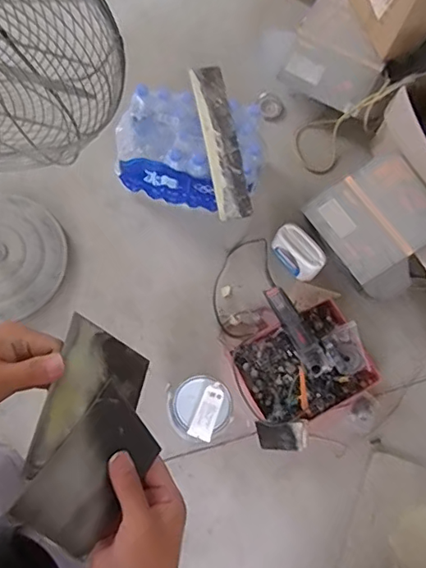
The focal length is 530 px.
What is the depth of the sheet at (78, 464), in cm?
43.0
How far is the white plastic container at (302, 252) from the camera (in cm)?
150.7
